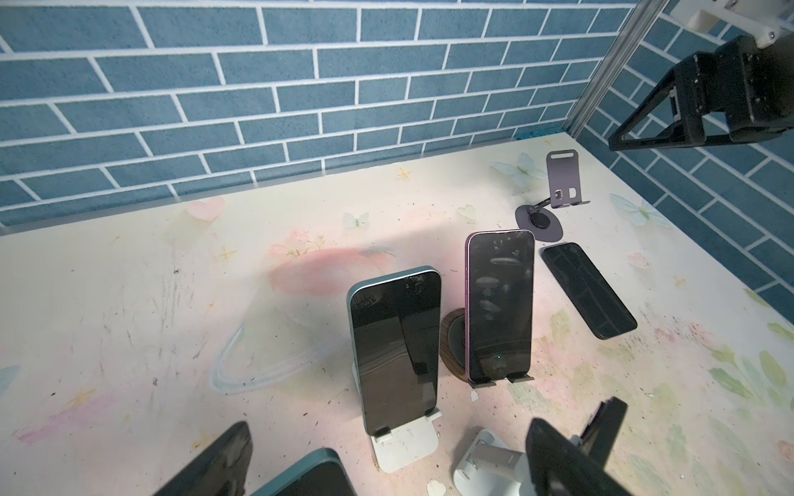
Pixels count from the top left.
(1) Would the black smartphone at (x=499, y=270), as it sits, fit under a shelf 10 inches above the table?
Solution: Yes
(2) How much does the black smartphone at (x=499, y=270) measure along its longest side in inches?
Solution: Approx. 5.6 inches
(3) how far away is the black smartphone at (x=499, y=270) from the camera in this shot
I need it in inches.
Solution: Approx. 10.6 inches
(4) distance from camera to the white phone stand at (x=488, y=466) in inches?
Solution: Approx. 9.6 inches
